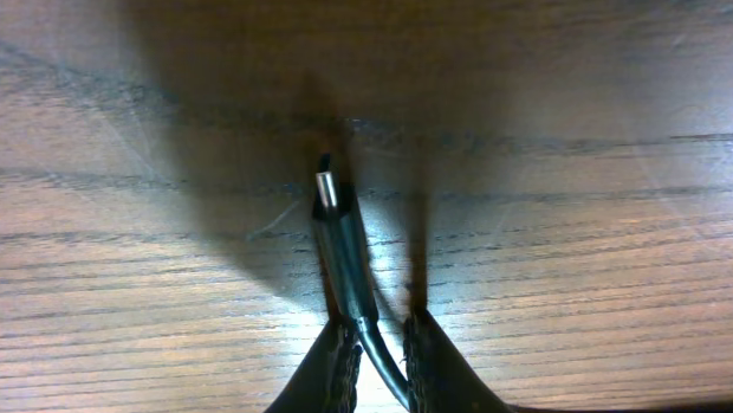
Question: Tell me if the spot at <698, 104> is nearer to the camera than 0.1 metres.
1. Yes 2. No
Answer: 1

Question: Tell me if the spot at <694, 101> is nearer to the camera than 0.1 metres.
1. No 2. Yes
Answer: 2

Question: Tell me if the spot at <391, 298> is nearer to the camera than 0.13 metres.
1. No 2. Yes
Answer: 2

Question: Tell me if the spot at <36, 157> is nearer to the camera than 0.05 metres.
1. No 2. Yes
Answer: 1

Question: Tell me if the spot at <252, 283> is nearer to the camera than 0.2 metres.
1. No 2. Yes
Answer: 2

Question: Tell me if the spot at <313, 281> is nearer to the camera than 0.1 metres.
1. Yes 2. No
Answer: 1

